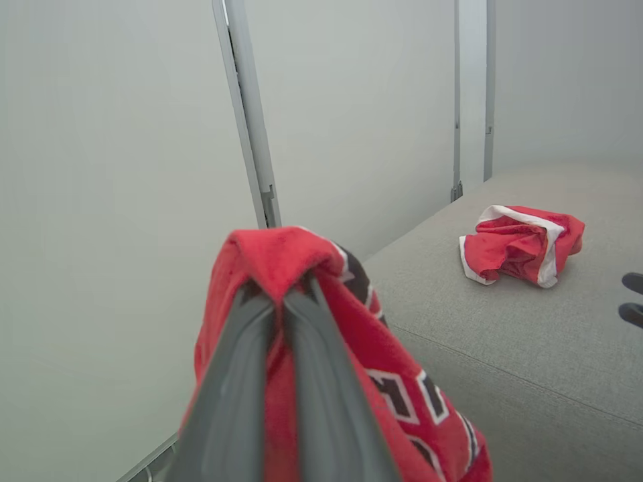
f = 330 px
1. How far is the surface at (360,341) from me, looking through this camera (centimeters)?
The camera is 10.1 cm from the surface at (360,341).
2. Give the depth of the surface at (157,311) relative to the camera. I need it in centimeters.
About 60.0 cm.
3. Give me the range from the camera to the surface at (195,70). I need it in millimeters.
The depth is 580 mm.
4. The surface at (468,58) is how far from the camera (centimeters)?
I'd say 138.8 cm.
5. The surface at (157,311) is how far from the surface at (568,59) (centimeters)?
I get 144.3 cm.
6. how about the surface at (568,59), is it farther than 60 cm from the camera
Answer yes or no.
yes
